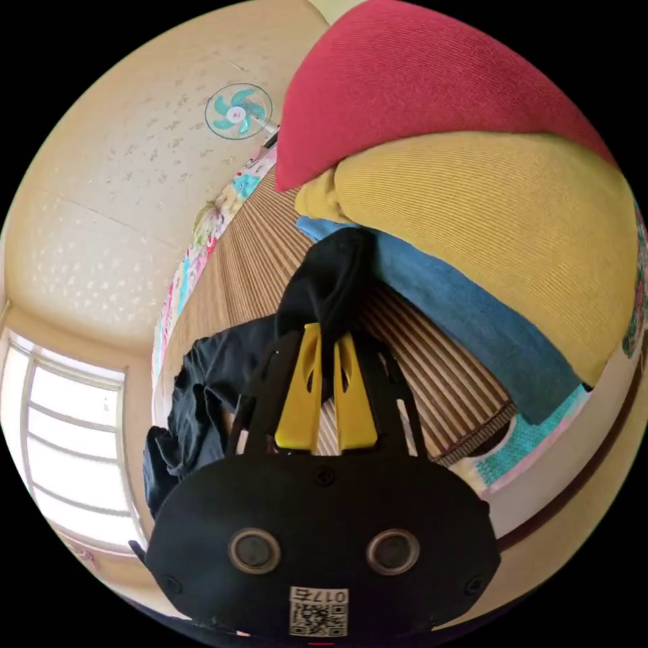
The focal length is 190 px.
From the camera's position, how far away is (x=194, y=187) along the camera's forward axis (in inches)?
34.41

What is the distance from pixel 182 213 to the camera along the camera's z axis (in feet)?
3.156
